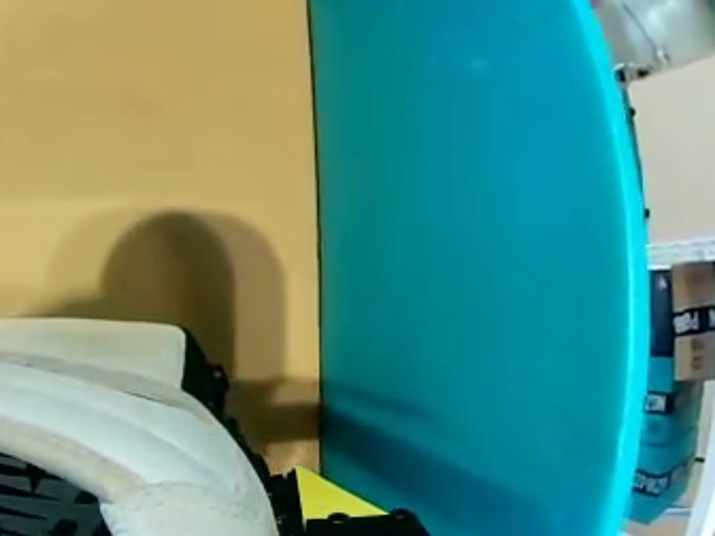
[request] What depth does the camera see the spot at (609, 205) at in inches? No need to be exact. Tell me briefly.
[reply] 3 in.
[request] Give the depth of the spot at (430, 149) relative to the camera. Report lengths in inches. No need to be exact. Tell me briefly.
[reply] Looks like 5 in.
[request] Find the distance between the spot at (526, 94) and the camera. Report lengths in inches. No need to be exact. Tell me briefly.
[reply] Roughly 4 in from the viewpoint.
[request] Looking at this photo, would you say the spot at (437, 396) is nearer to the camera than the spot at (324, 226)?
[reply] yes
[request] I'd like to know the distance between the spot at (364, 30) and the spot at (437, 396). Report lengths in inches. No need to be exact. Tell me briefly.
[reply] 5 in or so.
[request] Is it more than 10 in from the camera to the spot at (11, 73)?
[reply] no
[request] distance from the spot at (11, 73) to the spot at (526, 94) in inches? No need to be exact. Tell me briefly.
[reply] Roughly 7 in.
